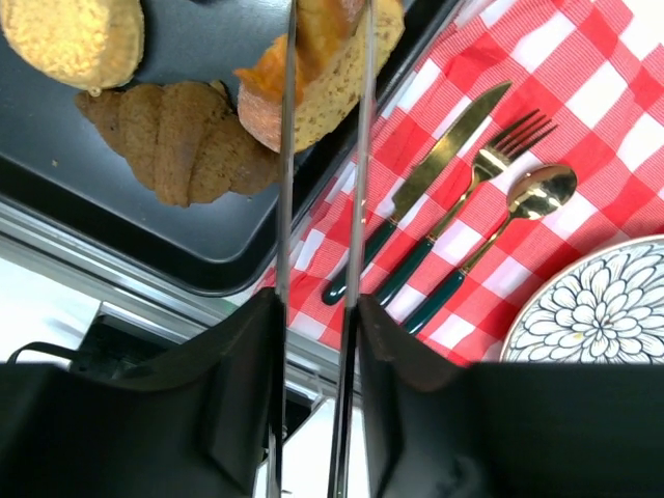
Please compare the dark tray near 125,223 and pixel 435,338 and say which is nearer to the camera. Answer in a sentence.
The nearer one is the dark tray near 125,223.
Estimate depth: the round yellowish roll near 78,37. Report lengths in centimetres. Answer in a sentence.
Its depth is about 19.4cm.
Estimate the true distance between the brown croissant near 176,140 and the round yellowish roll near 78,37. Report lengths in centimetres. Tell me briefly.
Around 6.4cm.
Depth of the brown croissant near 176,140 from the viewer? Report lengths in centimetres. Tell me briefly.
20.9cm.
Is the distance from the camera to pixel 239,481 greater than the distance to the knife near 436,166?
No.
How far is the knife near 436,166 located from the dark tray near 125,223? Report lengths in centimetres. Tell me briefly.
About 21.6cm, straight-line.
